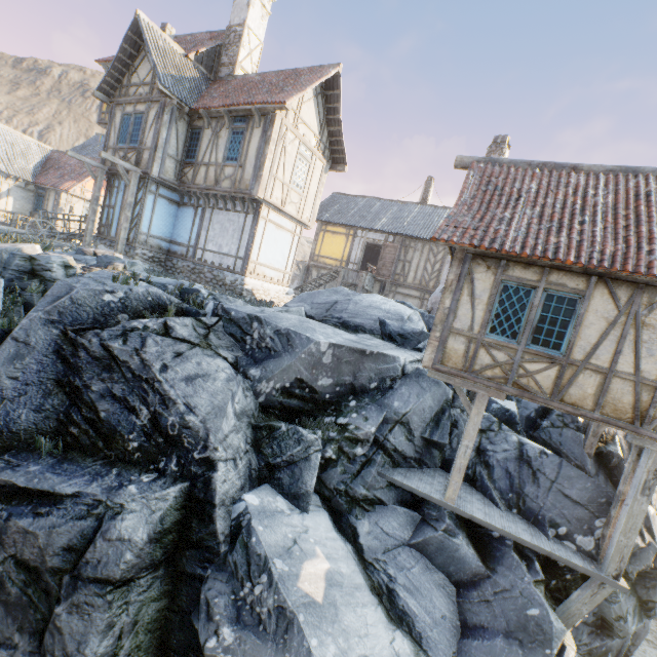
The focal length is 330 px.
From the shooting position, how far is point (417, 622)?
7.22m

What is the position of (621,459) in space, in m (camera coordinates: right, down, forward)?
(8.48, 3.79, 9.50)

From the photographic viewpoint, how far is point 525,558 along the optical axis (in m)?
7.50

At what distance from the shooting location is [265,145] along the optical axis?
39.8ft

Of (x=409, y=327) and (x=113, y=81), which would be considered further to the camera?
(x=113, y=81)

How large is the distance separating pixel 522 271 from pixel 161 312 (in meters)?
8.40

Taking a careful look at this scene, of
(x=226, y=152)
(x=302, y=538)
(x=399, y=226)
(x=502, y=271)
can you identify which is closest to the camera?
(x=302, y=538)

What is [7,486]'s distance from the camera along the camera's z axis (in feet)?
18.2

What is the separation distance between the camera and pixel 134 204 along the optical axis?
45.8 ft

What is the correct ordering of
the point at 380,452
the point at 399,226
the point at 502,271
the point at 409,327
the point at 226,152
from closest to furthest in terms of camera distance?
the point at 502,271, the point at 380,452, the point at 409,327, the point at 226,152, the point at 399,226

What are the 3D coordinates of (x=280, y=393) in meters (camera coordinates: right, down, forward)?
(-1.18, 1.62, 8.14)

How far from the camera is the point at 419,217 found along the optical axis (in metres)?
21.3

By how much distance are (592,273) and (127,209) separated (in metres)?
15.7

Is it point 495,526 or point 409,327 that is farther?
point 409,327

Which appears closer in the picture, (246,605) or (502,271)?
(246,605)

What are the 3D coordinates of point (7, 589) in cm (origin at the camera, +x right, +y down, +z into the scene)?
(-512, 417, 524)

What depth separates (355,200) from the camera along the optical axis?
24.0 m

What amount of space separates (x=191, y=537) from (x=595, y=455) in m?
11.2

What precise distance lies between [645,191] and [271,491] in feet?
36.4

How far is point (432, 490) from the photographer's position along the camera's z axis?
842cm

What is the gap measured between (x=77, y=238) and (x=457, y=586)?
2160cm

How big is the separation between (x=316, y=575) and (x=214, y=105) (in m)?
15.5

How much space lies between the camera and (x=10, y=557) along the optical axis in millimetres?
5293
